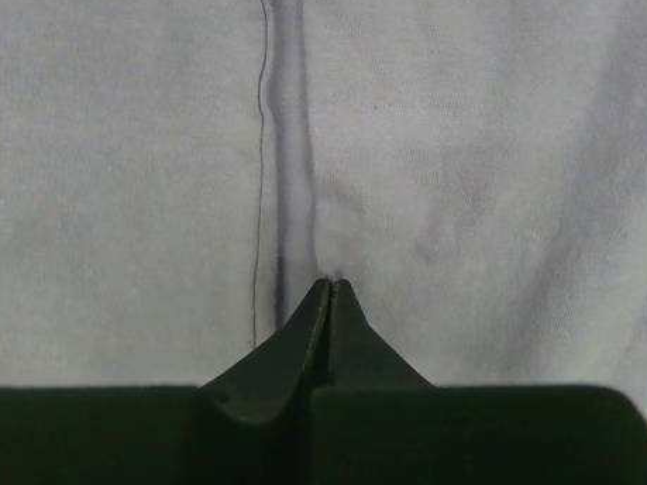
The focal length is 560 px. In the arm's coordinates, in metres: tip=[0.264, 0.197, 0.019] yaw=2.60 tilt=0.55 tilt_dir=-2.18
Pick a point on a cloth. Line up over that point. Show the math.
Cloth: at (464, 96)
Where the gripper would land: (330, 285)
Offset right in the image ≈ 0.034 m
Offset up in the image ≈ 0.051 m
Image right, in the arm's axes = (cos(yaw), sin(yaw)) = (cos(2.60), sin(2.60)) = (-0.857, 0.516)
Image up, in the arm's axes = (-sin(yaw), cos(yaw)) = (-0.516, -0.857)
Move = offset right · image right + offset up · image up = 0.034 · (-0.857, 0.516) + 0.051 · (-0.516, -0.857) = (-0.055, -0.026) m
Goal = tip + move = (0.264, 0.197) + (-0.055, -0.026) = (0.209, 0.171) m
Distance to move = √((-0.055)² + (-0.026)²) = 0.061 m
Already lined up (within 0.02 m)? 0.061 ≥ 0.02, so no
